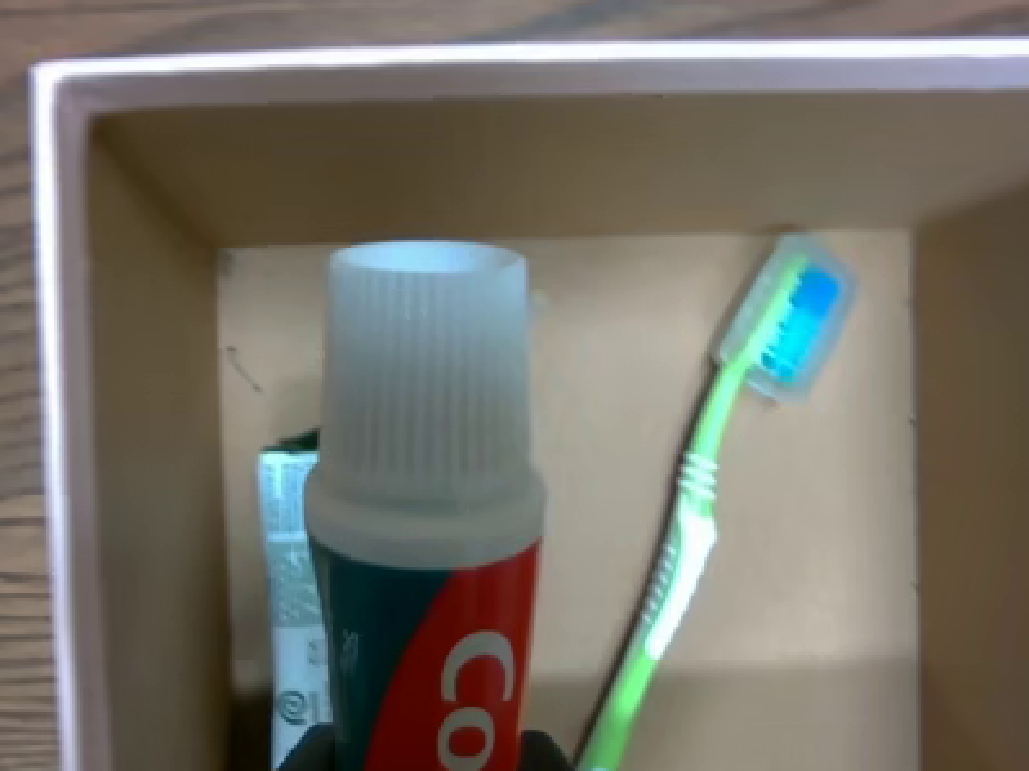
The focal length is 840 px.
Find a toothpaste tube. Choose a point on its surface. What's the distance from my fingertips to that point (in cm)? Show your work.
Where the fingertips would meet: pixel (427, 763), depth ≈ 9.5 cm
Toothpaste tube: pixel (424, 486), depth ≈ 6.7 cm
Forward = object depth - fingertip depth = 6.7 - 9.5 = -2.8 cm
Right of the fingertips ≈ 0.0 cm
Down from the fingertips ≈ -3.2 cm
Straight-line distance = sqrt(forward^2 + right^2 + down^2) = sqrt((-2.8)^2 + 0.0^2 + (-3.2)^2) = 4.3 cm
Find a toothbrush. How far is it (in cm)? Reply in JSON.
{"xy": [798, 300], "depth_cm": 21.0}
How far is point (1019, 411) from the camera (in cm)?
18.2
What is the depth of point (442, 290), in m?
0.07
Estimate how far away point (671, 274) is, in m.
0.22
